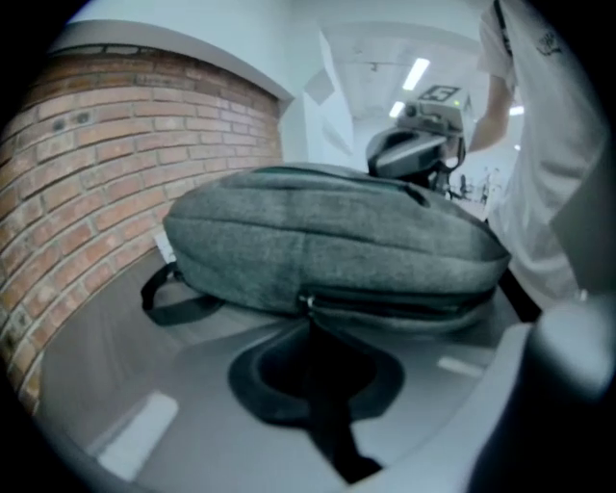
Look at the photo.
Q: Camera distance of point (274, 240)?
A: Around 9.8 centimetres
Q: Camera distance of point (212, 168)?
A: Around 47.9 centimetres
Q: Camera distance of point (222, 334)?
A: Around 12.8 centimetres
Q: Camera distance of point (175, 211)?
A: Around 11.6 centimetres
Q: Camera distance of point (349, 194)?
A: Around 10.3 centimetres
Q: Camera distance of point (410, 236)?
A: Around 8.6 centimetres
